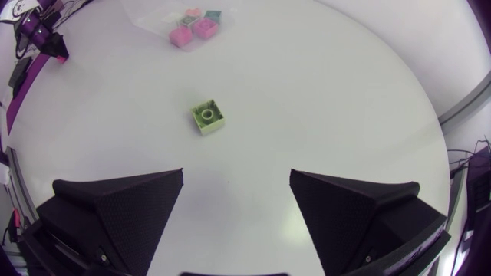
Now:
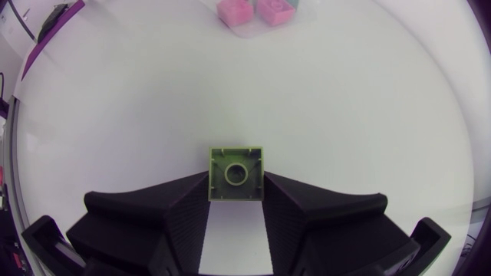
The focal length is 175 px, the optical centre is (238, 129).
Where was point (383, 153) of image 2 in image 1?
[299, 91]
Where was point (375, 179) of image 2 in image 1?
[296, 106]
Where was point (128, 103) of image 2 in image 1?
[129, 108]
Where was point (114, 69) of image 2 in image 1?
[109, 92]
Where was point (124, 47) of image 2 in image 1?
[111, 76]
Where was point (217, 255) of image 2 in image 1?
[209, 173]
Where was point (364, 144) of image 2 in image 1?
[280, 89]
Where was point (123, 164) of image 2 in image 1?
[136, 143]
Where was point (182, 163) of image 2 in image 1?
[174, 127]
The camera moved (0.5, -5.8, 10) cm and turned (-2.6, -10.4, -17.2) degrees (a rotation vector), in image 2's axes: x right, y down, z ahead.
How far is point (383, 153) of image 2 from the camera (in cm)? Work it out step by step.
Match in image 1: (299, 91)
Lens distortion: too large to triangulate
Depth by eye ≈ 13.0 cm
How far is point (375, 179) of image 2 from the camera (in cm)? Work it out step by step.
Match in image 1: (296, 106)
Lens distortion: too large to triangulate
Depth by eye ≈ 12.2 cm
